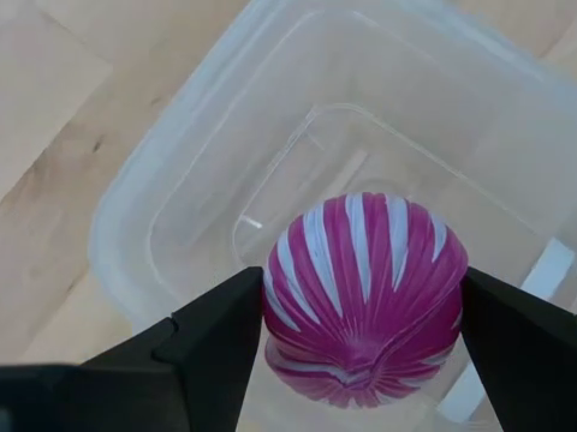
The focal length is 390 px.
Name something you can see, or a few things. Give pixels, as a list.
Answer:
- clear tupperware tub (167, 168)

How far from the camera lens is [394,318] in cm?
8.5

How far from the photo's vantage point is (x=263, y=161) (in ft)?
0.53

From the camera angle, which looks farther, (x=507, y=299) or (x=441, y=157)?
(x=441, y=157)

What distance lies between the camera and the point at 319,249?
0.294 feet

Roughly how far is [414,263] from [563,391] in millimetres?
37

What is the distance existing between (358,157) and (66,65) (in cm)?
13.0

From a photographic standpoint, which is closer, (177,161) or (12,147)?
(177,161)

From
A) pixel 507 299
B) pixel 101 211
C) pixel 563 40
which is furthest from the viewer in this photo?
pixel 563 40

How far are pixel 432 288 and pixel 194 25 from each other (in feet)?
0.49

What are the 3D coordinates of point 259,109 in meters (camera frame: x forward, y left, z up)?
(0.164, 0.012, 0.044)

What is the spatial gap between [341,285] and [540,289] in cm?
10.6

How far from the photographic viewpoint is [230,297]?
0.09 metres

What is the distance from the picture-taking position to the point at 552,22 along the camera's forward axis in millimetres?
155

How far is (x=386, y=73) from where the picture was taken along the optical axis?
0.526ft

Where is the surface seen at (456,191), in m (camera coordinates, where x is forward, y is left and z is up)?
(0.152, -0.068, 0.010)

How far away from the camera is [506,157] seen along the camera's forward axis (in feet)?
0.50

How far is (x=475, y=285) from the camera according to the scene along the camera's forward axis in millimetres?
89
